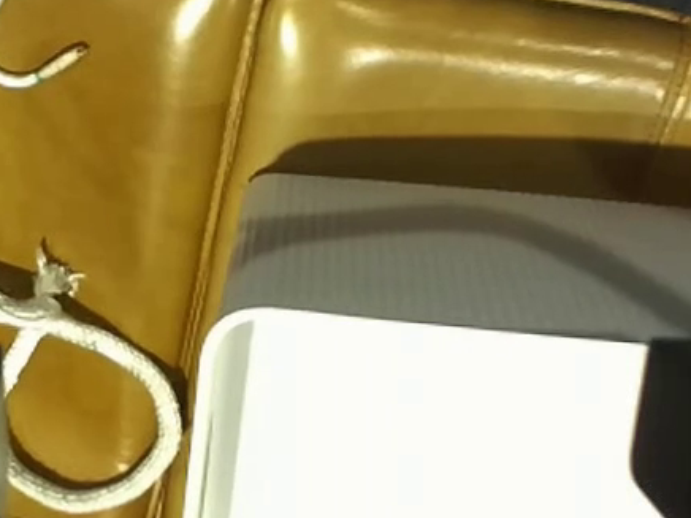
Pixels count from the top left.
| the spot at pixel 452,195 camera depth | 62.3 centimeters |
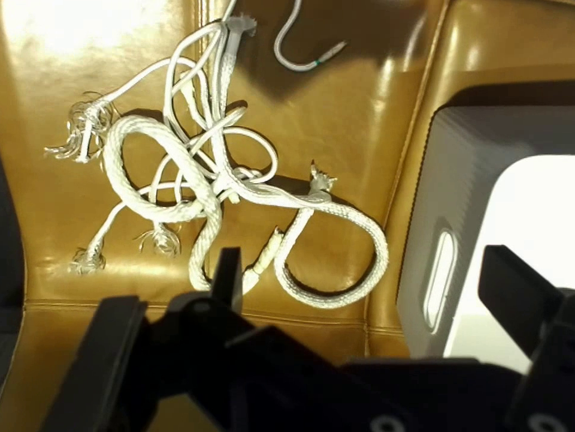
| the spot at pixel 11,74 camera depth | 42.3 centimeters |
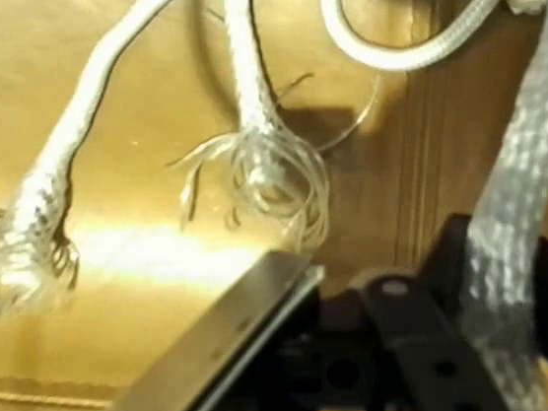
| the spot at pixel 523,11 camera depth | 19.4 centimeters |
